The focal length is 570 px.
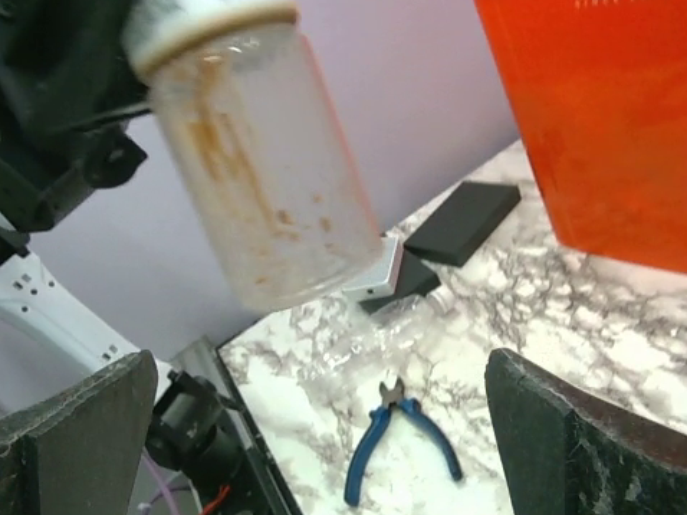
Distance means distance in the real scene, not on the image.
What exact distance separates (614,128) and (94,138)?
1.519ft

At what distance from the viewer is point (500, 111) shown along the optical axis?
992 mm

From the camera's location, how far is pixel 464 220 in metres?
0.803

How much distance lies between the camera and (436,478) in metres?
0.532

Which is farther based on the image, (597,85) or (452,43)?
(452,43)

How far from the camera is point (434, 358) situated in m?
0.655

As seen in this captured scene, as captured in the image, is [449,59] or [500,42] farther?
[449,59]

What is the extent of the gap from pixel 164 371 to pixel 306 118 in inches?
18.95

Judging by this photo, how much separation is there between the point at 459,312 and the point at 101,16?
1.964 feet

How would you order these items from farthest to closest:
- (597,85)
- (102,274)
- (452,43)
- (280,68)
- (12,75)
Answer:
(452,43) → (102,274) → (597,85) → (12,75) → (280,68)

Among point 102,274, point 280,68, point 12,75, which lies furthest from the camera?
point 102,274

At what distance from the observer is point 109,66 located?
17.1 cm

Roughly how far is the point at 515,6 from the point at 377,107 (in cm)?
37.9

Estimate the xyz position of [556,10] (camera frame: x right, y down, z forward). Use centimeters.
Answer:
(18.6, -21.4, 49.9)

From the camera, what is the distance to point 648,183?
1.809ft

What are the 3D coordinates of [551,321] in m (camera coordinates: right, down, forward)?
(0.231, 0.071, 0.624)

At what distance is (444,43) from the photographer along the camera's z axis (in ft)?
2.964

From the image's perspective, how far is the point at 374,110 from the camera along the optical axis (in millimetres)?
892

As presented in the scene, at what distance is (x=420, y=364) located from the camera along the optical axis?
65.8cm

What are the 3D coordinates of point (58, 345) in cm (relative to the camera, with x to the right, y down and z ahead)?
(-26.9, 8.3, 52.3)

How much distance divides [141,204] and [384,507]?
52.0 centimetres

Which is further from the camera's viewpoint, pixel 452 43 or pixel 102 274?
pixel 452 43

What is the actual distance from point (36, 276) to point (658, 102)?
1.903ft
